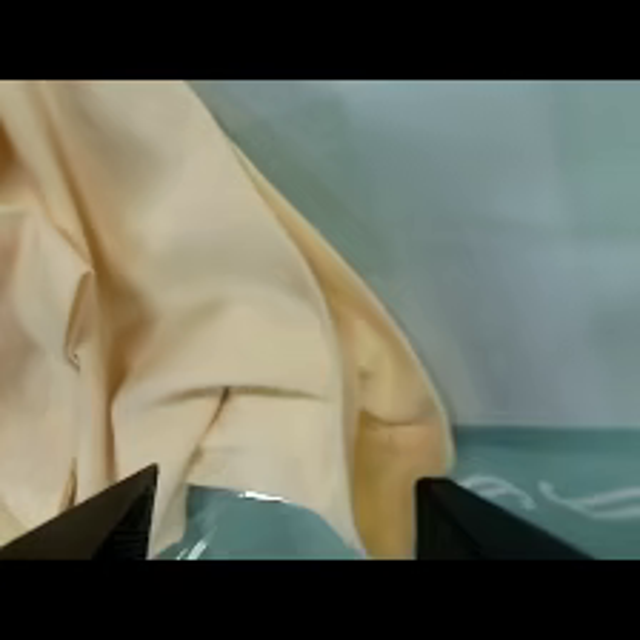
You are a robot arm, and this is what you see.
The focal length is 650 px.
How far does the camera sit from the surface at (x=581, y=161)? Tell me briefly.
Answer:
From where the picture was taken, the surface at (x=581, y=161) is about 13.6 cm away.
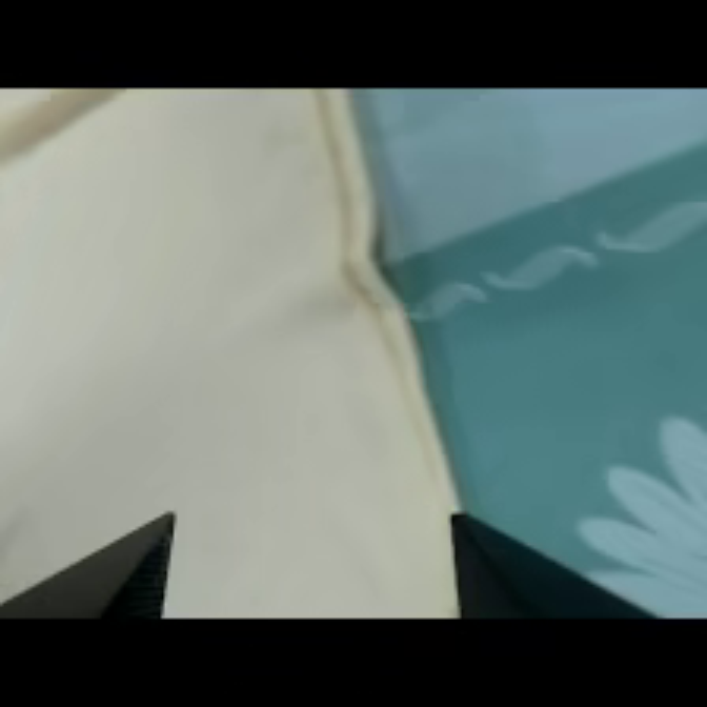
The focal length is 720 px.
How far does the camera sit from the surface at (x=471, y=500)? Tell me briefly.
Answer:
From where the picture was taken, the surface at (x=471, y=500) is about 27.0 cm away.
